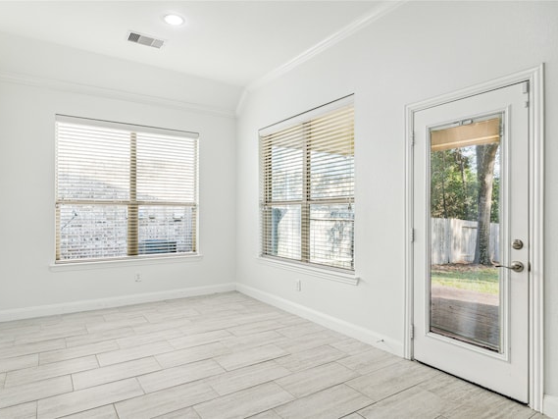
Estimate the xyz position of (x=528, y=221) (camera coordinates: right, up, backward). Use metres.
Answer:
(1.56, -0.07, -2.36)

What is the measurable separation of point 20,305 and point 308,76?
4.16 m

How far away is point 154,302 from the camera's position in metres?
4.88

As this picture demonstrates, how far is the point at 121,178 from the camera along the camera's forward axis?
4766mm

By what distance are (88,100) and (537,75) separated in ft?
14.9

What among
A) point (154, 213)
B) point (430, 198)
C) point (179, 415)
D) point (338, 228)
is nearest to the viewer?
point (179, 415)

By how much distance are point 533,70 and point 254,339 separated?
302 cm

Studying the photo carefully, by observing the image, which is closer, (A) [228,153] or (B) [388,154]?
(B) [388,154]

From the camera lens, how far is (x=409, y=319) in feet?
10.0

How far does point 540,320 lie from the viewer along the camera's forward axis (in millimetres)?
2277

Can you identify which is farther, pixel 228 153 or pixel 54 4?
pixel 228 153

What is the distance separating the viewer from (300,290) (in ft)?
14.2

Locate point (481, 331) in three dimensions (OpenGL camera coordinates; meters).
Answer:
(1.41, -0.85, -2.61)

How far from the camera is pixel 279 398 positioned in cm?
241

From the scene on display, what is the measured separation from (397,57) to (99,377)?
3.49 metres

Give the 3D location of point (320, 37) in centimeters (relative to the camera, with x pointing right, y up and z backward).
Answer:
(42, 176, -380)

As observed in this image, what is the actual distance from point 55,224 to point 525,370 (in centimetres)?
471

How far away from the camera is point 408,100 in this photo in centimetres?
309

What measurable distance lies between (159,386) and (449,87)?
3.02 metres

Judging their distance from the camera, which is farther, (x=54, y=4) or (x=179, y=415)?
(x=54, y=4)

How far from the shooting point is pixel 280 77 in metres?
4.64

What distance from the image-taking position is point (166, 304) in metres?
4.77

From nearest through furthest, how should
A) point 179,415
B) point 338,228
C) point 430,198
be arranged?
1. point 179,415
2. point 430,198
3. point 338,228
